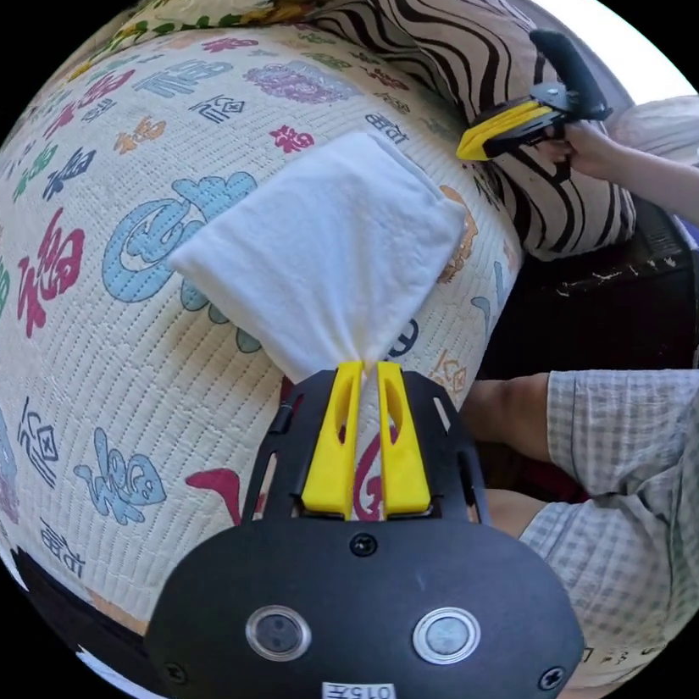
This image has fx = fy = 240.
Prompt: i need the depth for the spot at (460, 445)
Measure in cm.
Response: 7.2 cm

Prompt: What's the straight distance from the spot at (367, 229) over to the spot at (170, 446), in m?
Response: 0.217 m

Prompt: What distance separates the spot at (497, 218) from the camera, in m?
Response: 0.311 m

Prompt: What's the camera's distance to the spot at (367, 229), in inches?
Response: 6.6 in

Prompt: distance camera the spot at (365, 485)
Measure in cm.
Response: 18.3 cm

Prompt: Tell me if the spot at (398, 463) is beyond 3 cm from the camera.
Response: yes

